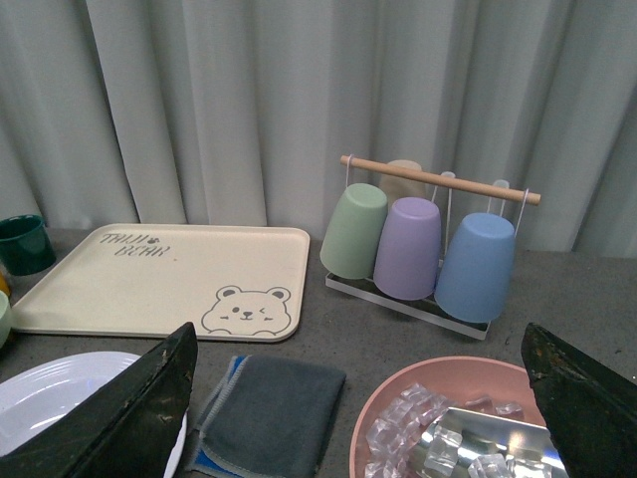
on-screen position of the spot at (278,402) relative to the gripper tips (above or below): Below
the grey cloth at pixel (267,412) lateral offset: 2 inches to the left
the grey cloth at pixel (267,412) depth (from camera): 15 inches
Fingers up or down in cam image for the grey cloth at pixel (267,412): Down
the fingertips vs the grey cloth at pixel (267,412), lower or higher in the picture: Higher
